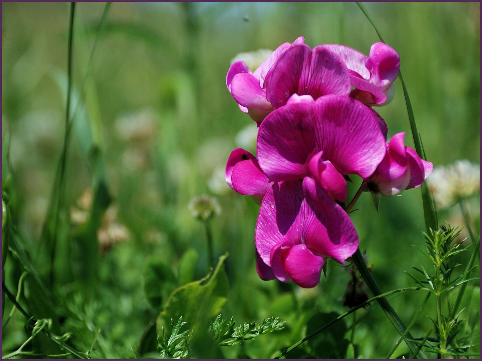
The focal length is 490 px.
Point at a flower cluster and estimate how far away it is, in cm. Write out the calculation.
Position in the image: (315, 150)
Edge pixels: (294, 281), (333, 44)
Apparent span = sqrt((333 - 294)**2 + (281 - 44)**2) = 240 px
Real span ~ 5.2 cm
Distance = focal length * real span / apparent span = 490 * 5.2 / 240 = 10.6 cm
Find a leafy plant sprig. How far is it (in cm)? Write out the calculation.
Position in the image: (241, 331)
Edge pixels: (209, 333), (284, 325)
Apparent span = sqrt((284 - 209)**2 + (333 - 325)**2) = 75 px
Real span ~ 1.7 cm
Distance = focal length * real span / apparent span = 490 * 1.7 / 75 = 11.1 cm
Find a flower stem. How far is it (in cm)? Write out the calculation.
Position in the image: (383, 301)
Edge pixels: (353, 254), (424, 358)
Apparent span = sqrt((424 - 353)**2 + (358 - 254)**2) = 126 px
Real span ~ 2.8 cm
Distance = focal length * real span / apparent span = 490 * 2.8 / 126 = 10.9 cm
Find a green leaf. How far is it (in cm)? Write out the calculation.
Position in the image: (197, 300)
Edge pixels: (157, 329), (227, 276)
Apparent span = sqrt((227 - 157)**2 + (329 - 276)**2) = 88 px
Real span ~ 2.3 cm
Distance = focal length * real span / apparent span = 490 * 2.3 / 88 = 12.8 cm
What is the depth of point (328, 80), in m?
0.106
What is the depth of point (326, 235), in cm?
10.5
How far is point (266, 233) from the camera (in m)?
0.112
